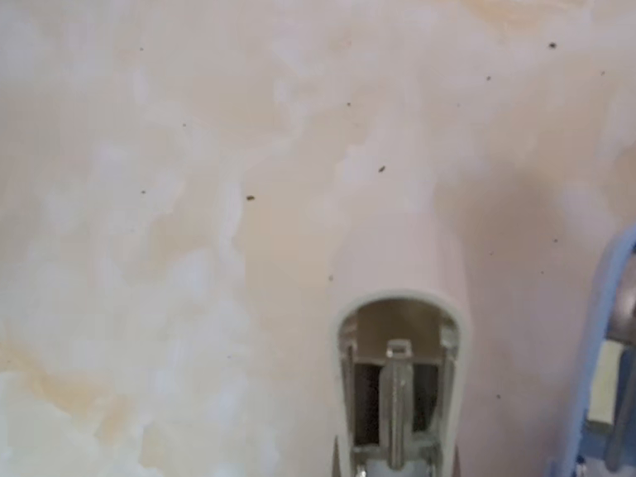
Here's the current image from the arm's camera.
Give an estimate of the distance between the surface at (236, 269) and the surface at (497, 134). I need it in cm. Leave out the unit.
8
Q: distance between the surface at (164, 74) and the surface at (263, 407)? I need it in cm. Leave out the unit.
9
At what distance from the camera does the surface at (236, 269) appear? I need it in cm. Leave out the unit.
15
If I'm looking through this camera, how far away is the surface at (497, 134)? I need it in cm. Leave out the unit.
15
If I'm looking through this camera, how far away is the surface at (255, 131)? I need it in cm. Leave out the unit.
16
